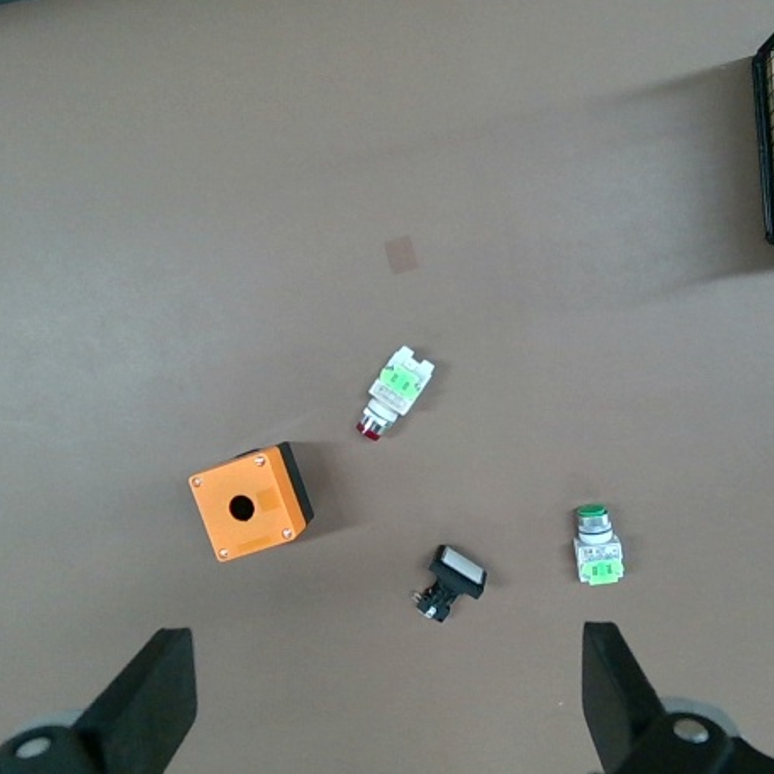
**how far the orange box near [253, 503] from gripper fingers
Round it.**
Roughly 0.40 m

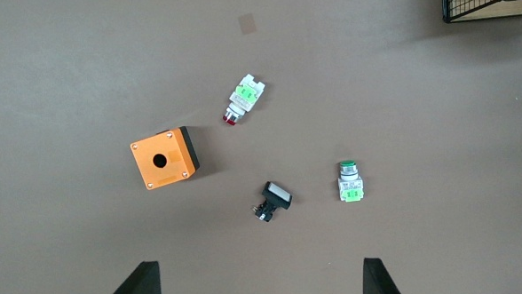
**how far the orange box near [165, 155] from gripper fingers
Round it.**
Roughly 0.40 m

